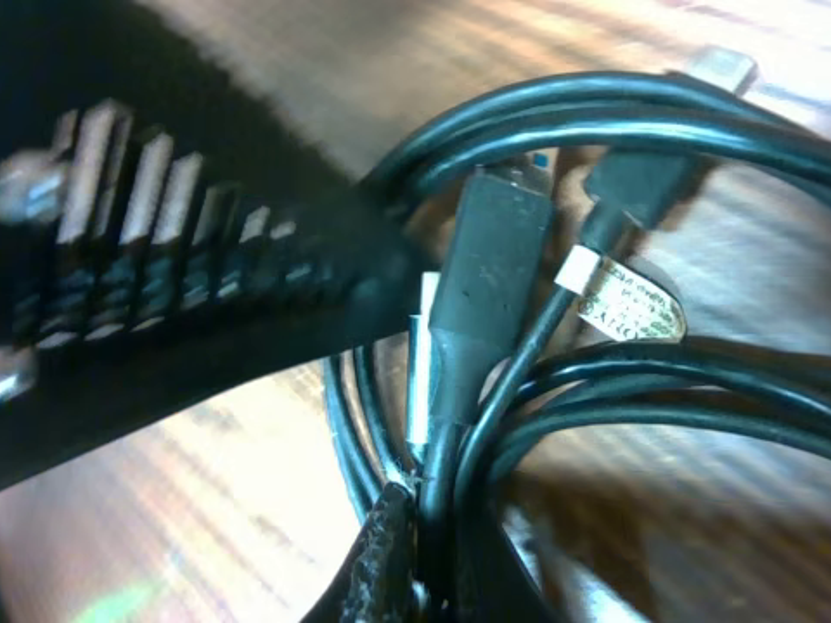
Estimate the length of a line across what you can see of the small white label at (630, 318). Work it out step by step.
Actual size ≈ 1.0 cm
Edges: (620, 340), (650, 280)
Apparent size = √((650 − 620)² + (340 − 280)²) = 67 px
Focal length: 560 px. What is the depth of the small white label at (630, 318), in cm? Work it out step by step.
Depth = focal length × actual size / apparent size = 560 × 1.0 / 67 = 8.4 cm
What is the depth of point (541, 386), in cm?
8.9
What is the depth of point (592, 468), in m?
0.09
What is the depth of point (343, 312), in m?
0.10
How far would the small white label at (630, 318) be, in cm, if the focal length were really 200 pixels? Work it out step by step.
Depth = focal length × actual size / apparent size = 200 × 1.0 / 67 = 3.0 cm
